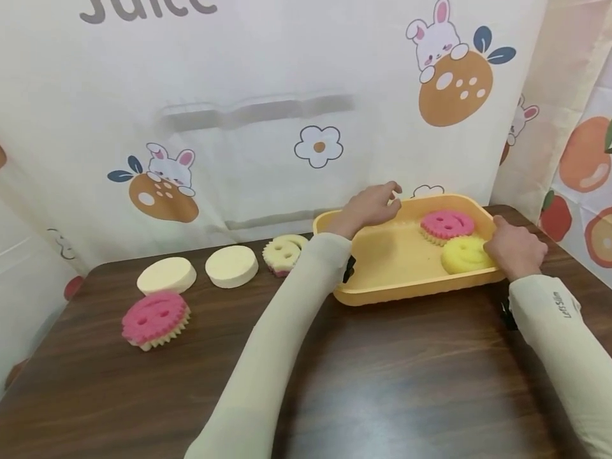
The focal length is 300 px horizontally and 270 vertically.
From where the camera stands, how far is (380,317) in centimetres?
50.4

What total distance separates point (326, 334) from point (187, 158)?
40.5cm

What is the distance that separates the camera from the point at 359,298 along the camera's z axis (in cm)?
49.2

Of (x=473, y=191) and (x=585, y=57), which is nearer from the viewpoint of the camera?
(x=585, y=57)

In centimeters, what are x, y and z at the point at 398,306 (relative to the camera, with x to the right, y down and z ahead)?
(16.6, 15.2, 51.8)

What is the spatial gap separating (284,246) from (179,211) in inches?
8.73

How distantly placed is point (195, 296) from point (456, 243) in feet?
1.705

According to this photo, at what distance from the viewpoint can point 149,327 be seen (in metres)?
0.505

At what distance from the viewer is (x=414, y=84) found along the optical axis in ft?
1.577

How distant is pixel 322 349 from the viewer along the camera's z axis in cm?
47.1

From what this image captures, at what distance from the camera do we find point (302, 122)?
1.611 ft

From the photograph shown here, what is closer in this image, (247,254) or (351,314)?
(351,314)

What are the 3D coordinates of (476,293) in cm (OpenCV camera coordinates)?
(30.1, 12.5, 50.1)

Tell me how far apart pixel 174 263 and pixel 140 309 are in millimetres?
114

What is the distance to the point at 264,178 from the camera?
568mm

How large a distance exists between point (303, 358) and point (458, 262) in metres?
0.330

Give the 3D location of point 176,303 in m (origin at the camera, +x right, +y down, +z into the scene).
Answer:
(-0.228, 0.145, 0.542)

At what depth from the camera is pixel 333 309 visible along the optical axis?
534mm

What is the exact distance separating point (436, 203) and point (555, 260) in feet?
0.821

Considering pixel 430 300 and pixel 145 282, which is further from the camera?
pixel 145 282

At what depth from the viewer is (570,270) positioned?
51.9 cm
